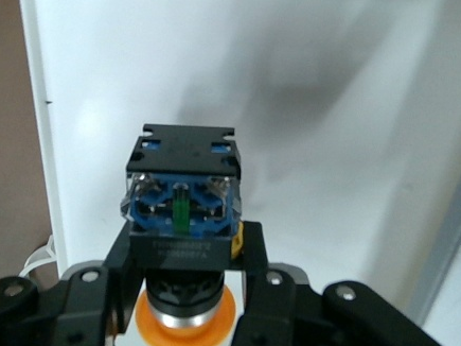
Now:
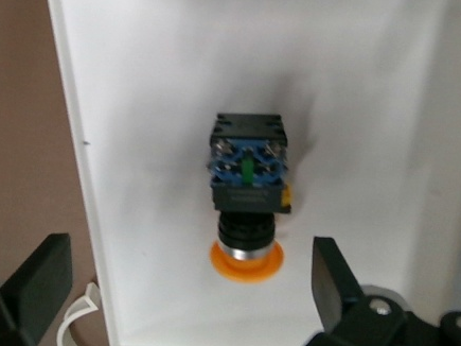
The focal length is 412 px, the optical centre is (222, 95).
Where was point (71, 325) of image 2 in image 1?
[31, 271]
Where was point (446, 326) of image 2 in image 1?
on the gripper
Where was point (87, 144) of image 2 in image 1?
[50, 104]
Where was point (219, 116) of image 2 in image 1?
moved
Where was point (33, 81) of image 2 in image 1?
[3, 24]
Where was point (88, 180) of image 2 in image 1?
[49, 141]
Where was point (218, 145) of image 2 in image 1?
moved
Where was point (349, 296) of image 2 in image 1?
on the gripper
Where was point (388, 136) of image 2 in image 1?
[368, 125]
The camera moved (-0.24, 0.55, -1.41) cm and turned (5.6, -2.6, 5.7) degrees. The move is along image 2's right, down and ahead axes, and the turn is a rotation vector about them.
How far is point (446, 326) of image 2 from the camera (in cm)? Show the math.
In image 1: it moves with the camera, so can't triangulate
Depth by eye ≈ 9.6 cm
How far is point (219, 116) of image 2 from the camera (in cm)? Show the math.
In image 1: it moved, so can't triangulate
Depth by eye ≈ 20.5 cm
